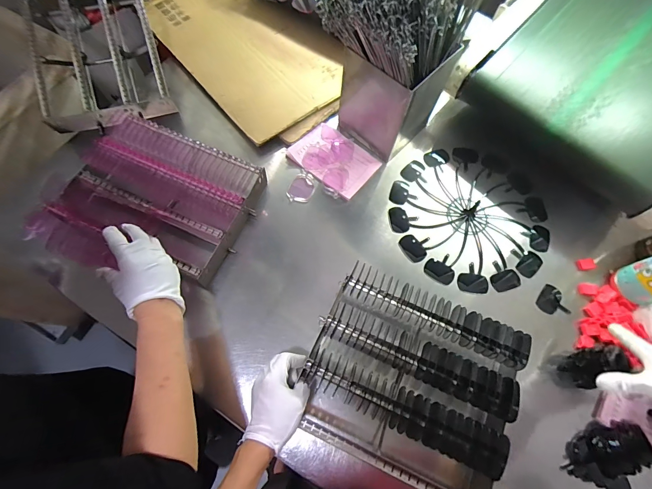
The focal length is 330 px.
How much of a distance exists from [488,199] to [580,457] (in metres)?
0.474

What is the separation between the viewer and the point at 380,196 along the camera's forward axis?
696 millimetres

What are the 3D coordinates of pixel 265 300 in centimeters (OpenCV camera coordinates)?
(-26.6, 24.8, 143.6)

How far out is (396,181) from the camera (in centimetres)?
71.6

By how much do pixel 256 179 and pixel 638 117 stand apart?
73.3 centimetres

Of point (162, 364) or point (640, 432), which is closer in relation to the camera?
point (162, 364)

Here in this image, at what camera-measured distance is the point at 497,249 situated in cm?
66.2

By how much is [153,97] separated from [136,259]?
0.581 metres

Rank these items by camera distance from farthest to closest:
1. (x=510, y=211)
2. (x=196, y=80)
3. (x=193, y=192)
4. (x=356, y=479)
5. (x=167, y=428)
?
(x=196, y=80), (x=510, y=211), (x=193, y=192), (x=356, y=479), (x=167, y=428)

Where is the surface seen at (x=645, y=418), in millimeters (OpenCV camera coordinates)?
(530, 288, 540)

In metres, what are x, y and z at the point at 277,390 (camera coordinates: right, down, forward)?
(-0.067, 0.203, 0.452)

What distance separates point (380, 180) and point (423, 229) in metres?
0.143

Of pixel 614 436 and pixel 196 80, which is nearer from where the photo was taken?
pixel 614 436

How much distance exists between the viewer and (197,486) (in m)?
0.370

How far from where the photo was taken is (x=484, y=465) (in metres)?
0.420

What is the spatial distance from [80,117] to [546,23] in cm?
101.3

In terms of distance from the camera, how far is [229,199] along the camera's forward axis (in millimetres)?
599

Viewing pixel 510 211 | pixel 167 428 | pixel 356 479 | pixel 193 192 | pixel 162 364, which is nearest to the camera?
pixel 167 428

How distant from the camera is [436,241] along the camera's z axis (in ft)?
2.167

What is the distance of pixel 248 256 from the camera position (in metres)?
1.370

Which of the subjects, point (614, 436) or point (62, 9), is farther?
point (62, 9)

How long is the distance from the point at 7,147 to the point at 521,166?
109.4 cm

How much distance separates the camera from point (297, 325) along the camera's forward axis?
1606mm
